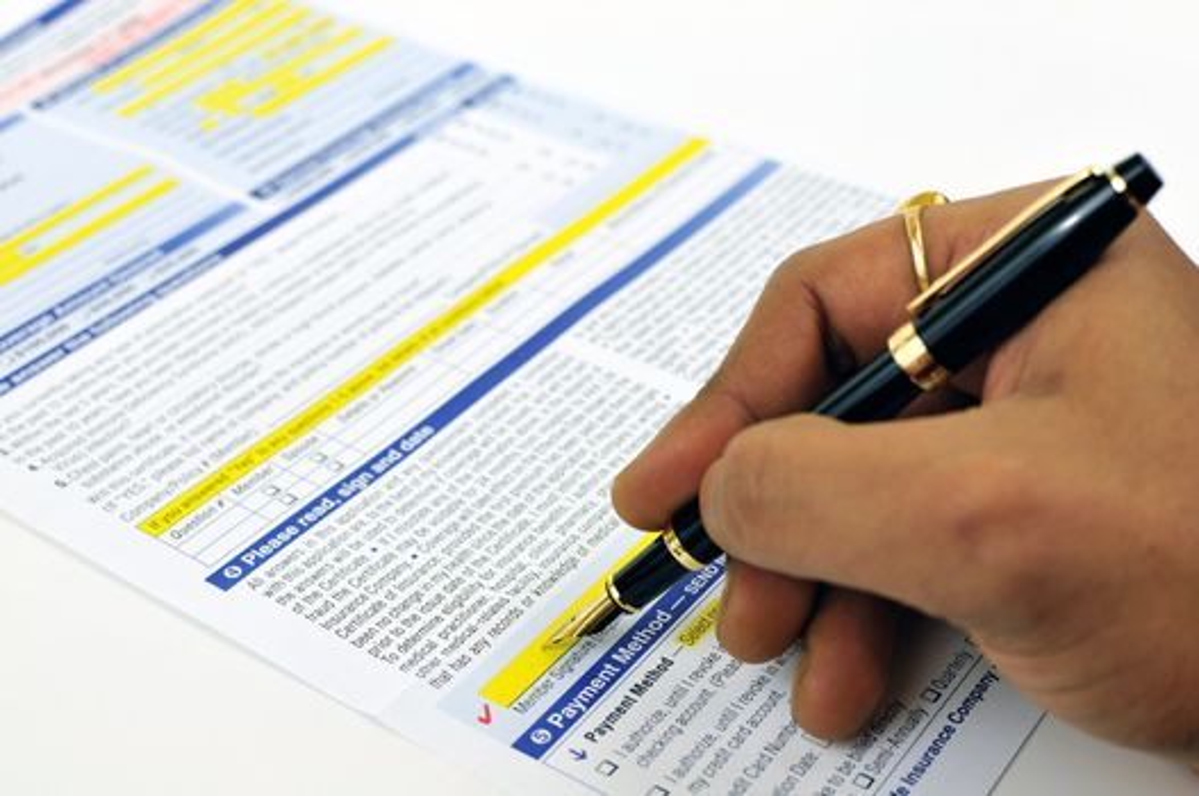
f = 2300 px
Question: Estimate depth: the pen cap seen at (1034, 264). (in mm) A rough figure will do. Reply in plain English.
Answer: The camera is separated from the pen cap seen at (1034, 264) by 393 millimeters.

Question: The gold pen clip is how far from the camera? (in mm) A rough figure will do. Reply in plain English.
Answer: The range from the camera to the gold pen clip is 395 millimeters.

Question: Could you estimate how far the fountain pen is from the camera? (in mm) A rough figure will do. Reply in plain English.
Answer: From the lens, the fountain pen is about 396 millimeters away.

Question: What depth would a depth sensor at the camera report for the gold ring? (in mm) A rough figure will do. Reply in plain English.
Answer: The camera is separated from the gold ring by 426 millimeters.

